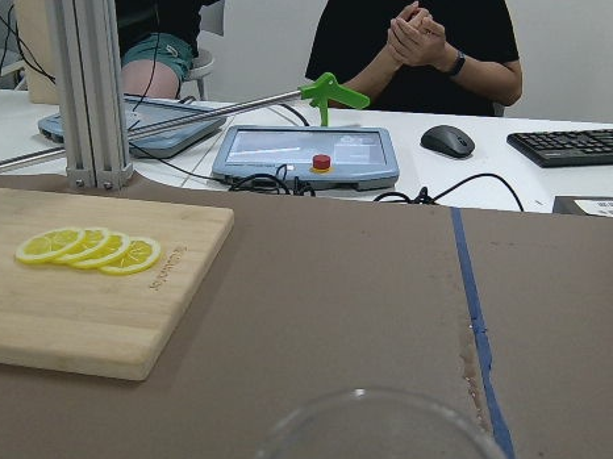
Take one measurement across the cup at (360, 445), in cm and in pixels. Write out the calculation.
Real size ~ 14.7 cm
Endpoints: (261, 445), (497, 445)
Apparent size = 497 - 261 = 236 px
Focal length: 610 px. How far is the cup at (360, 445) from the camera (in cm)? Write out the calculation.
Depth = focal length * real size / apparent size = 610 * 14.7 / 236 = 38.0 cm
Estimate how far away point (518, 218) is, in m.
0.66
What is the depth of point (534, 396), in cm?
41.8
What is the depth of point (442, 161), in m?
1.09
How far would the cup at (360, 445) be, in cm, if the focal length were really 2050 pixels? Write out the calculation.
Depth = focal length * real size / apparent size = 2050 * 14.7 / 236 = 127.7 cm
